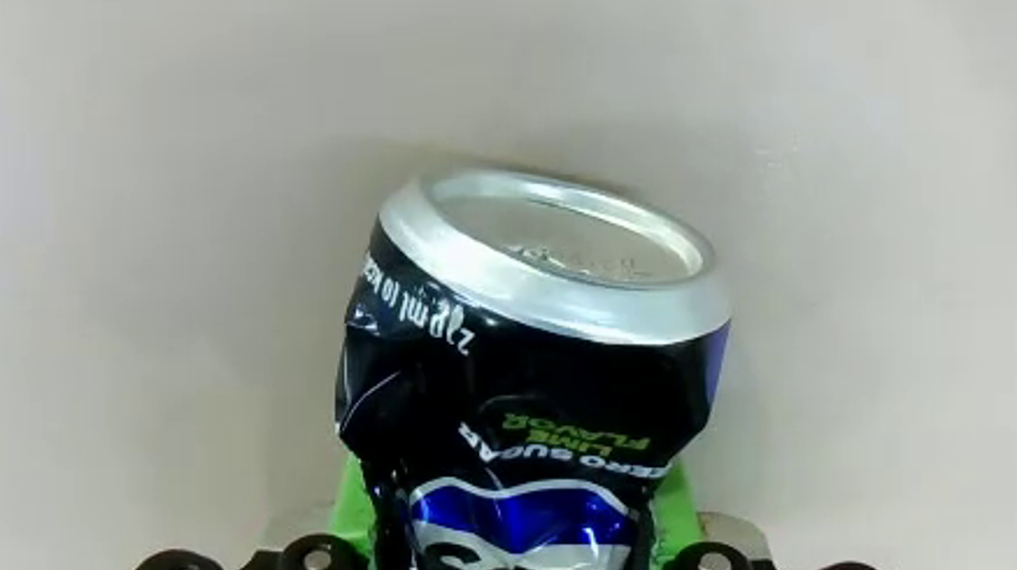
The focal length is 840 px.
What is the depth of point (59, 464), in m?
0.160
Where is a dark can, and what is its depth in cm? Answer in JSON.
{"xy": [541, 319], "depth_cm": 10.3}
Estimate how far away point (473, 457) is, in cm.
11.0
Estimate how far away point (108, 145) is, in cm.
14.3
